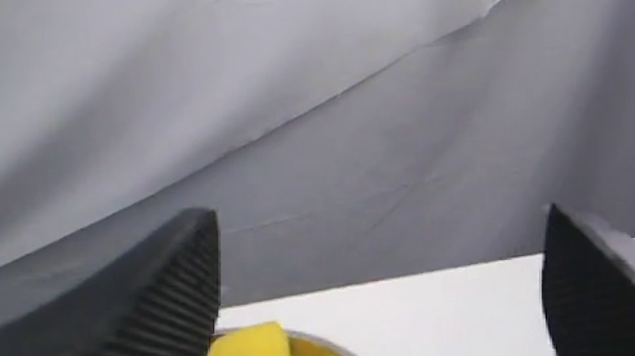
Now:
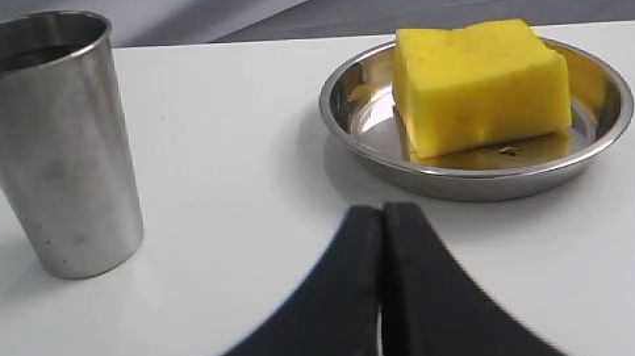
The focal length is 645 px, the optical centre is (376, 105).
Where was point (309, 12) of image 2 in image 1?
[52, 252]
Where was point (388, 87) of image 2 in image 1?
out of view
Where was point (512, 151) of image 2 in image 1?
out of view
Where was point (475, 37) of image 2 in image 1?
out of view
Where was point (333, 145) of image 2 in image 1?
out of view
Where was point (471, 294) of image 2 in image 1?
on the gripper
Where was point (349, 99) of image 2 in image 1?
out of view
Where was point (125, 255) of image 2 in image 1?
out of view
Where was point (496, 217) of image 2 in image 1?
out of view
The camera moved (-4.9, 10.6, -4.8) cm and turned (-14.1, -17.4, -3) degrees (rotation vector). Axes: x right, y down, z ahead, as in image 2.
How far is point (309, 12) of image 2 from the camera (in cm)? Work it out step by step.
In image 1: (52, 252)
Lens distortion: small
Corrected for the turn = (52, 252) rotated by (14.1, 17.4, 3) degrees = (273, 73)
Parallax in y = 73 − 12 = 61 px
Pixels from centre = 73 − 105 = -32 px
Depth = (focal length × move down − pixels from centre × move ahead) / parallax = (645 × 10.6 − (-32) × (-4.8)) / 61 = (6837 − 153.6) / 61 = 6683.4 / 61 = 109.6 cm
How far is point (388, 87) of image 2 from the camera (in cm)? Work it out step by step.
In image 1: out of view, so can't triangulate
Estimated depth ≈ 56.2 cm
